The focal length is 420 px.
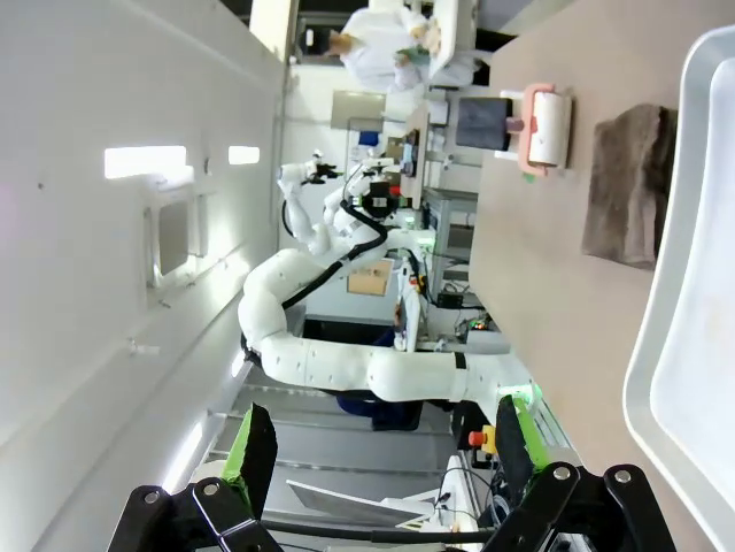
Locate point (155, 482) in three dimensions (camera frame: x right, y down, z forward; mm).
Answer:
(-1568, 1466, 2596)

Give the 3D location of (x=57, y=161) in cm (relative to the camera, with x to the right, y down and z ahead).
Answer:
(-152.1, -60.2, 160.3)

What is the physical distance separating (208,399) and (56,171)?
2614 mm

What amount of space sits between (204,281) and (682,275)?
12.093ft

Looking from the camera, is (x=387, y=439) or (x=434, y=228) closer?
(x=434, y=228)

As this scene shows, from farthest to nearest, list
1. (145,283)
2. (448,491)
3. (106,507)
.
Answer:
(145,283) → (106,507) → (448,491)

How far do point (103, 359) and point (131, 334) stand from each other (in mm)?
329

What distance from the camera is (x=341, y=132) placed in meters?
5.649

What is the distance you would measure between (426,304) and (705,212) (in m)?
2.275

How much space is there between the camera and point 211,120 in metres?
3.348

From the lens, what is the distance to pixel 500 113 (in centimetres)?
57.5

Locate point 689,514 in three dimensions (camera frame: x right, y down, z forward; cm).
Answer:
(26.9, 19.2, 23.5)

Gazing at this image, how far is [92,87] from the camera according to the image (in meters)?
1.747

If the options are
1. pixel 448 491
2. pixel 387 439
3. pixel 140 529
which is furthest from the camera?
pixel 387 439

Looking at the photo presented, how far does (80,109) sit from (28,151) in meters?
0.444

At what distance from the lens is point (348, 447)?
3928 mm

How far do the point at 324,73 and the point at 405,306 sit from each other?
4.176 meters

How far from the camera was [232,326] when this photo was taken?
4258mm

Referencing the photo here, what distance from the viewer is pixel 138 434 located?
2434mm

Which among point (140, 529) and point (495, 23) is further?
point (495, 23)

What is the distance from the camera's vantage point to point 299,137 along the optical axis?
5579 mm

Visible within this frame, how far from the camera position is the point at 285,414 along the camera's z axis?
4223 mm

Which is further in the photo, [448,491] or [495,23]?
[495,23]
